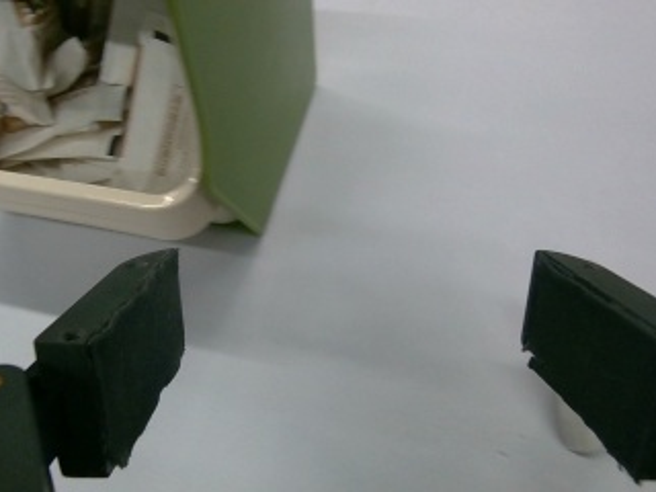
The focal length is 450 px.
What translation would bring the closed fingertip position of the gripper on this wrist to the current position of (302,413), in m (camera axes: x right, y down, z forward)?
(-0.015, 0.055, 0.050)

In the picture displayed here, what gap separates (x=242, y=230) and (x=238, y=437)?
92 millimetres

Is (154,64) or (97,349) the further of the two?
(154,64)

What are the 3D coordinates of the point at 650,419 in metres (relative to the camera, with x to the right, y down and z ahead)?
(0.048, 0.026, 0.067)

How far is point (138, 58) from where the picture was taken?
161 mm

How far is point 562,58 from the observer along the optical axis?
0.911 ft

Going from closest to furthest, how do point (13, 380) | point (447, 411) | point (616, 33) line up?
point (13, 380) < point (447, 411) < point (616, 33)

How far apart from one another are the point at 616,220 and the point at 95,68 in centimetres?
23.3

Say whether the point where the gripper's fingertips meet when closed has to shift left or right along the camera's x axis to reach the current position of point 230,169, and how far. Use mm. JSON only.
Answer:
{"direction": "left", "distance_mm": 40}

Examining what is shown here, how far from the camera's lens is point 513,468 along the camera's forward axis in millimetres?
150

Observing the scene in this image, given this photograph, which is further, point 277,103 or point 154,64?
point 277,103

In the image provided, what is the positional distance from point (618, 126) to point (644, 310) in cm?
21.5

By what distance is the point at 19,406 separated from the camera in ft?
0.185

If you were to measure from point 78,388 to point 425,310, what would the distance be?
0.468 feet

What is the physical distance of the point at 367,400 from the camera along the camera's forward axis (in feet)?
0.539

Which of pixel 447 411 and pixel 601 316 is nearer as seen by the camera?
pixel 601 316

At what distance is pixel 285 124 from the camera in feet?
0.715

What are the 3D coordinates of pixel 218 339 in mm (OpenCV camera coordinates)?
(-44, 38, 180)

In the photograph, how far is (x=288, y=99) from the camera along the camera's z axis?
214 millimetres

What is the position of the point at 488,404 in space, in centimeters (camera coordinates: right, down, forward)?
(5.8, 5.8, 16.2)

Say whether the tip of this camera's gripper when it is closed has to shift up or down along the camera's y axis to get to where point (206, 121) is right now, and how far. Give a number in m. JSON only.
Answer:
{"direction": "up", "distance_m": 0.043}

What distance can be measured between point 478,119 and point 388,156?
58mm

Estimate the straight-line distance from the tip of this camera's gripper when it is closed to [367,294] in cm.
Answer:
7.9

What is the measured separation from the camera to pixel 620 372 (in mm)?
73

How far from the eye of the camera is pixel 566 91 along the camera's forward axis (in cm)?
26.0

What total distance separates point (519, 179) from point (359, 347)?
0.120 m

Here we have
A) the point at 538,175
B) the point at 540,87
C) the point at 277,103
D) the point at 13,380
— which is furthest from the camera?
the point at 540,87
